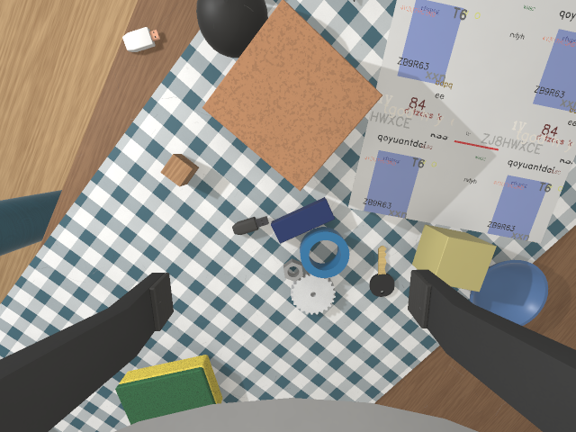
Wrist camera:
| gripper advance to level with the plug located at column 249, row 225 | 15.8 cm |
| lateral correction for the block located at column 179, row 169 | left |
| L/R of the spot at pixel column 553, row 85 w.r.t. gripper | right |
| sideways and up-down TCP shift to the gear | 2.6 cm to the right; 9.2 cm down |
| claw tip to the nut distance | 17.6 cm |
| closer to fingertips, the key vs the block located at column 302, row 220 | the block |
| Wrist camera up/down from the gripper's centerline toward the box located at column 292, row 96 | up |
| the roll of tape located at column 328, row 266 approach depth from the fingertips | 15.8 cm |
